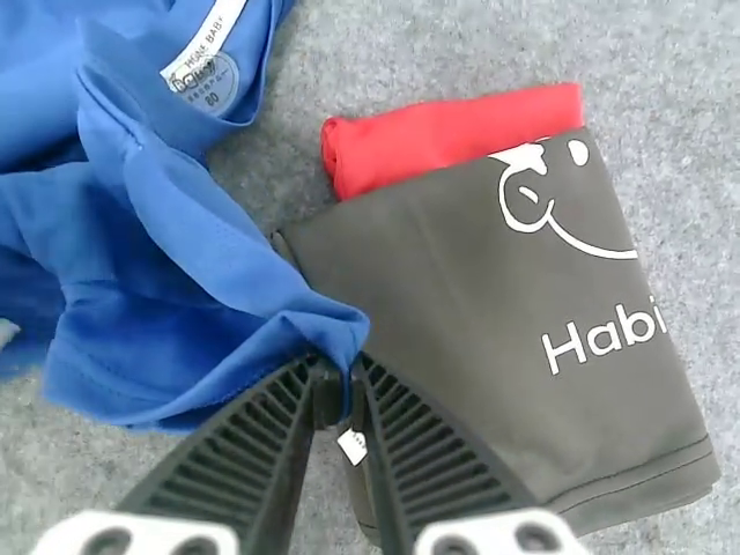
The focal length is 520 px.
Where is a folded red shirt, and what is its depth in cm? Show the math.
Pixel: (450, 134)
Edge pixels: (323, 161), (583, 117)
Size in the image = √((583 - 323)² + (161 - 117)²) = 264 px
Actual size ≈ 14.1 cm
Depth = focal length · actual size / size in the image = 520 · 14.1 / 264 = 27.8 cm
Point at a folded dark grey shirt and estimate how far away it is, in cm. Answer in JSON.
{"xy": [497, 347], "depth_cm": 21.5}
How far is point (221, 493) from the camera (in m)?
0.083
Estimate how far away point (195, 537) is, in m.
0.070
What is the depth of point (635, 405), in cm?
23.0
